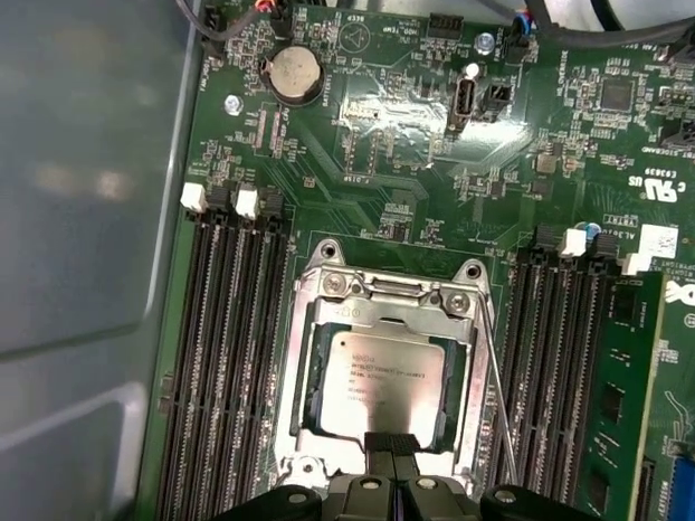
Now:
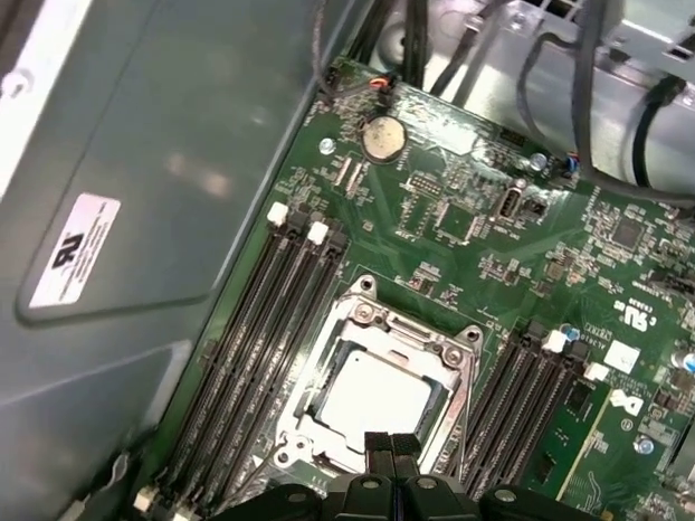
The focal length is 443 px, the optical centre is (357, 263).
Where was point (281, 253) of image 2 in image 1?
[216, 246]
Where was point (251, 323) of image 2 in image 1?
[207, 340]
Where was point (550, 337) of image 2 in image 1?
[566, 239]
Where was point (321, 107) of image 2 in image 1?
[213, 64]
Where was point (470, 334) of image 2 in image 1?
[470, 271]
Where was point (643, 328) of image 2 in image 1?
[672, 198]
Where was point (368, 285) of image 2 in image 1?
[330, 252]
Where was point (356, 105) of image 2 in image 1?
[254, 48]
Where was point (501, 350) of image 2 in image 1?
[512, 279]
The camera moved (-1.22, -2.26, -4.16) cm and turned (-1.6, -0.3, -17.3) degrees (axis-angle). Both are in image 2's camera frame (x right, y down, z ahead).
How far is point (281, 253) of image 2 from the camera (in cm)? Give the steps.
In image 1: (216, 246)
Lens distortion: small
Corrected for the turn = (216, 246) rotated by (1.6, 0.3, 17.3) degrees = (231, 193)
Shift in y = 193 - 253 = -60 px
Pixels from centre = 193 - 263 = -70 px
Depth = (focal length · move down - pixels from centre · move ahead) / shift = (443 · (-2.26) - (-70) · (-4.16)) / (-60) = (-1001.18 - 291.2) / (-60) = -1292.38 / (-60) = 21.5 cm
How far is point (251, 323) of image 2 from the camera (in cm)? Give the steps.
In image 1: (207, 340)
Lens distortion: small
Corrected for the turn = (207, 340) rotated by (1.6, 0.3, 17.3) degrees = (196, 280)
Shift in x = 196 - 251 = -55 px
Pixels from centre = 196 - 357 = -161 px
Depth = (focal length · move right - pixels from centre · move ahead) / shift = (443 · (-1.22) - (-161) · (-4.16)) / (-55) = (-540.46 - 669.76) / (-55) = -1210.22 / (-55) = 22.0 cm
